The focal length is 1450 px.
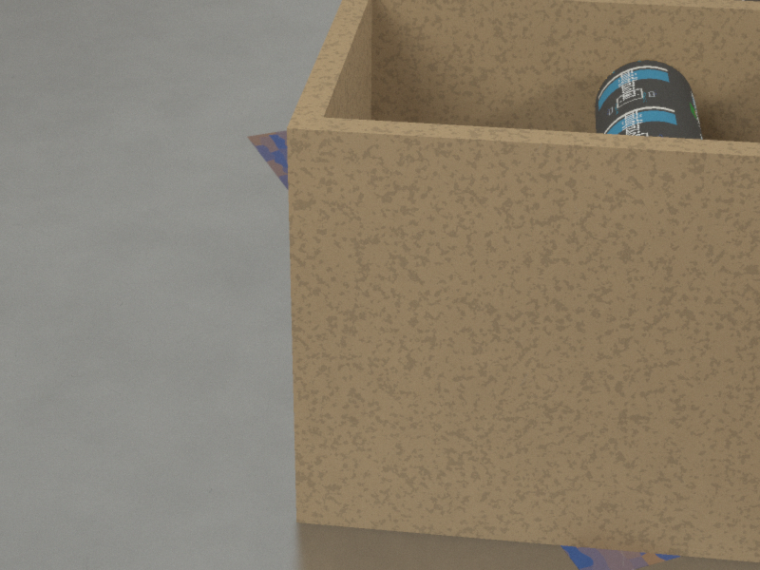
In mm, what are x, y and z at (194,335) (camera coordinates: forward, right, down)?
(898, -115, 31)

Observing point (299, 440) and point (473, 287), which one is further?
point (299, 440)

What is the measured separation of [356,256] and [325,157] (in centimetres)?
5.1

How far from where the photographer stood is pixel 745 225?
2.066 feet

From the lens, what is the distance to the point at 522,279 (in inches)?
25.85

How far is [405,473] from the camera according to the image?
2.361 feet

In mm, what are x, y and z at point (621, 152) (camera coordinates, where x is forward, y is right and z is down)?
(620, 103, -57)

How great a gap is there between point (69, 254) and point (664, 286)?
1.565 ft

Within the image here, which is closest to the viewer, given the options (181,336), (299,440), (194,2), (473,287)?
(473,287)

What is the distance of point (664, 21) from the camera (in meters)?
0.780

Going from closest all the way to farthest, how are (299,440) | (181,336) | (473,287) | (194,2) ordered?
(473,287) < (299,440) < (181,336) < (194,2)

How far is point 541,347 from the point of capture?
0.673m

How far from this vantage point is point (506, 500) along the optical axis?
0.720 m

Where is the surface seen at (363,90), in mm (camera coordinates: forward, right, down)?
(784, -9, -105)

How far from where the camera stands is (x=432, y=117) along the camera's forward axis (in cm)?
82.4

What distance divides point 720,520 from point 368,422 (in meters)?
0.179

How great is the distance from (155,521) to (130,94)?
22.26 inches

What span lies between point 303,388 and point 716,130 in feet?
0.928

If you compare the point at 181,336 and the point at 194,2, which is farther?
the point at 194,2

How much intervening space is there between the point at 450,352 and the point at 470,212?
0.246 feet

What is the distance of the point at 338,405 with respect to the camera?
27.70 inches

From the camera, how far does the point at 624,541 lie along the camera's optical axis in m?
0.724
